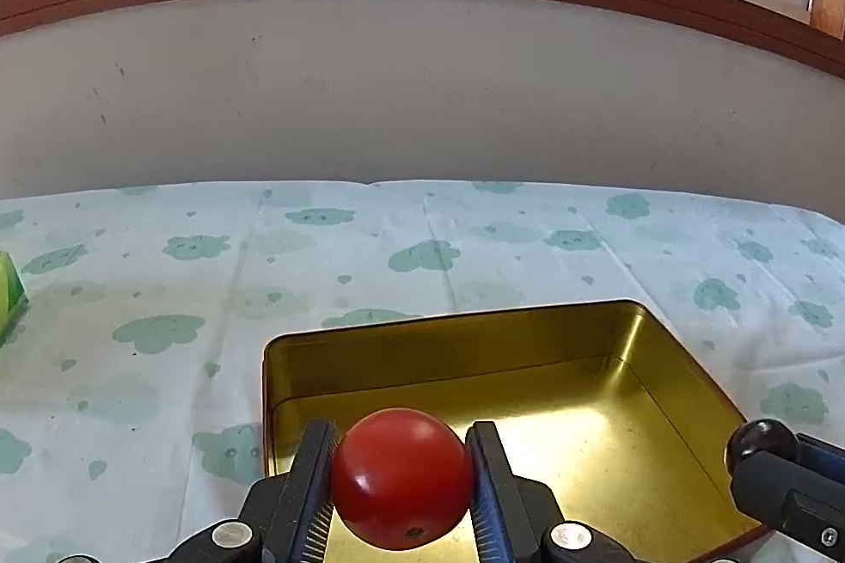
For the red tomato versus the cloth, the deeper object is the cloth.
The red tomato has a width of 0.029 m.
